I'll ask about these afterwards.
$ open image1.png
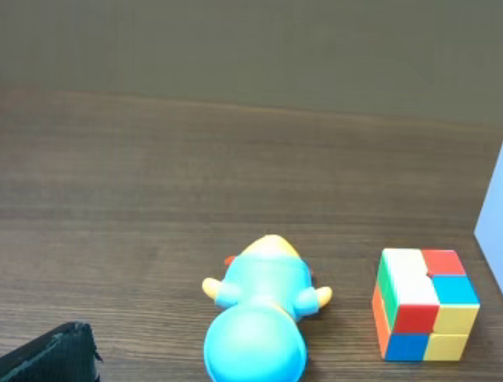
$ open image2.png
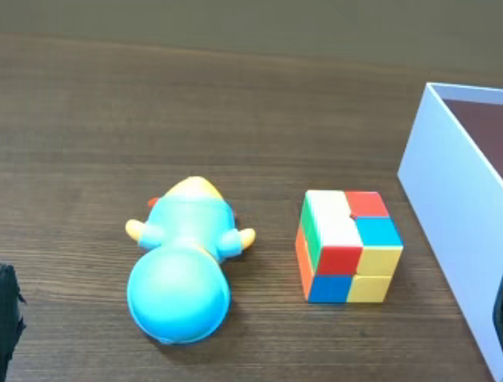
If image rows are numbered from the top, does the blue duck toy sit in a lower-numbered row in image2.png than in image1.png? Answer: yes
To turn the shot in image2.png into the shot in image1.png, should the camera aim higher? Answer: yes
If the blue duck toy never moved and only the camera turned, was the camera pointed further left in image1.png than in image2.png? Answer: yes
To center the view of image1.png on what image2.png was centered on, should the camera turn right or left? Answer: right
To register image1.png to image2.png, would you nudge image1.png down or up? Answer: up
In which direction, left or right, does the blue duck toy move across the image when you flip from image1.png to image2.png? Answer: left
